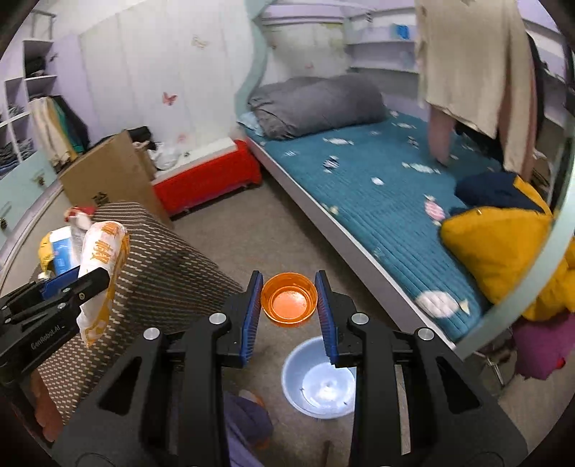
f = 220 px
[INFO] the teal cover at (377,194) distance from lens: 72 cm
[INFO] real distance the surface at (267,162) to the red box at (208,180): 49 cm
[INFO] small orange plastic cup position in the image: (289,300)
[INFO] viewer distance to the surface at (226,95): 151 cm
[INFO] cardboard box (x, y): (108,176)
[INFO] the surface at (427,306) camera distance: 39 cm
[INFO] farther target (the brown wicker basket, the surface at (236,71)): not visible
